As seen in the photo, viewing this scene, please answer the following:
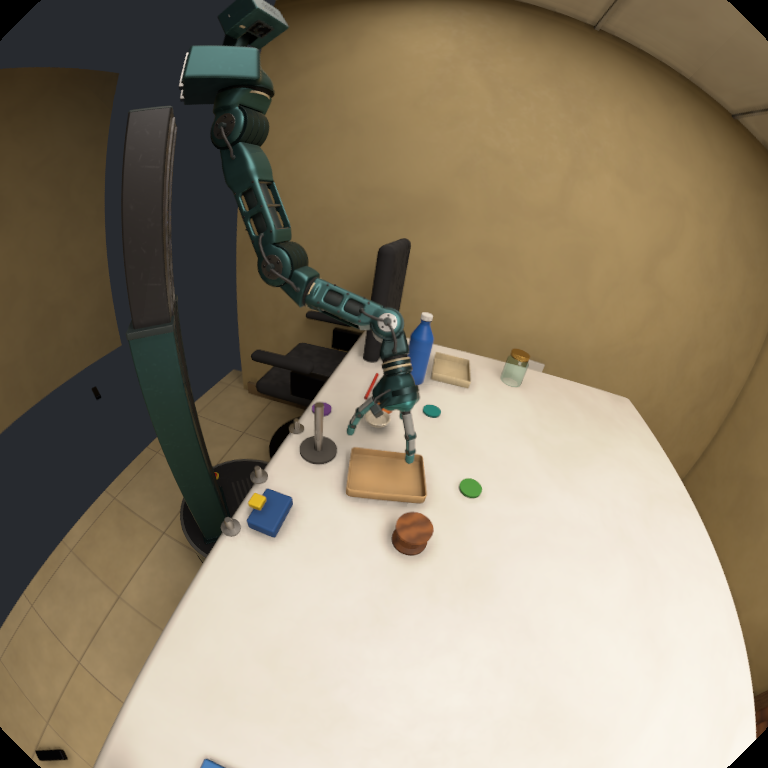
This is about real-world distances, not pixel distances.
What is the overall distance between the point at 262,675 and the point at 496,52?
2.166m

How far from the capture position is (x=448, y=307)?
1.520m

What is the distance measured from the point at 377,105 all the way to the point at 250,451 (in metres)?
1.947

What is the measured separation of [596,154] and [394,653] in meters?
1.897

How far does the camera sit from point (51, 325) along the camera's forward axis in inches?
57.19

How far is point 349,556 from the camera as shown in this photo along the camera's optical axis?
1.643ft

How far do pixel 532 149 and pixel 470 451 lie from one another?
1.357 meters

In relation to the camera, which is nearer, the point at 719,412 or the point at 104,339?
the point at 719,412

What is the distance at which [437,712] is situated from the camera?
267mm

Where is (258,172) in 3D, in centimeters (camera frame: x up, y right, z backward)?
(42.8, -25.4, -49.1)

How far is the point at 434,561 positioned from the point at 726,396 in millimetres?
2525

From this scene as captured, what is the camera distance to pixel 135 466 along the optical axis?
1.321 metres

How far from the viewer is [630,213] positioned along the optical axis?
102.8cm

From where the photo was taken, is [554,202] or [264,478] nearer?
[264,478]

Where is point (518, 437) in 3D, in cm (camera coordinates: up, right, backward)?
(-16.2, 40.6, -86.9)

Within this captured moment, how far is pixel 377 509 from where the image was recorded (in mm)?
601

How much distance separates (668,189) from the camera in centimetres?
87.8

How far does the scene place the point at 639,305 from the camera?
1.237 meters

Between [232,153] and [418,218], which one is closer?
[232,153]

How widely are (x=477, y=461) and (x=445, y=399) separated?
27.5 cm

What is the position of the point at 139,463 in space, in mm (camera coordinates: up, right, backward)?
(-454, -1395, -1347)

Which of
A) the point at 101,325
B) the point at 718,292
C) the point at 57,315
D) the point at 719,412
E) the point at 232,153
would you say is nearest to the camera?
the point at 232,153

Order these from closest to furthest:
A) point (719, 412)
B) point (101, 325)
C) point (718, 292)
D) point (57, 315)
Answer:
1. point (718, 292)
2. point (719, 412)
3. point (57, 315)
4. point (101, 325)
